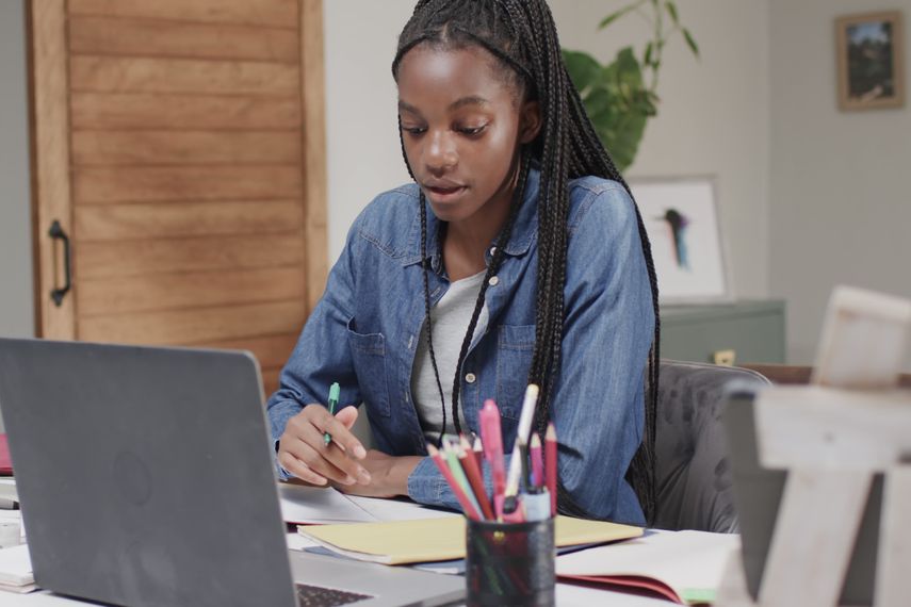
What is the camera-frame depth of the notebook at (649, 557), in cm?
109.9
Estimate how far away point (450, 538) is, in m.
1.200
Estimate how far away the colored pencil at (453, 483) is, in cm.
93.8
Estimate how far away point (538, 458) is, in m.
0.937
